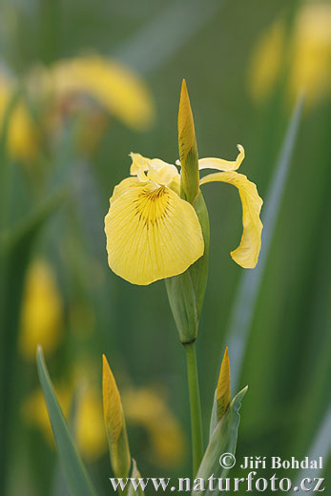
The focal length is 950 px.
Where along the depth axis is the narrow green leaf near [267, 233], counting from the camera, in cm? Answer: The narrow green leaf near [267, 233] sits about 64cm away.
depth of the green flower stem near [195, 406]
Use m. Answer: The camera is 0.47m from the green flower stem near [195, 406].
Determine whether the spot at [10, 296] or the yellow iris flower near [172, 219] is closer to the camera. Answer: The yellow iris flower near [172, 219], by the look of it.
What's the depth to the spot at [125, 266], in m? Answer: The camera is 0.45m from the spot at [125, 266].
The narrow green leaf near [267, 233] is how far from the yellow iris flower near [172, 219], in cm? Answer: Somewhere around 20cm.
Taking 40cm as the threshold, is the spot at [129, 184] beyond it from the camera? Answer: yes
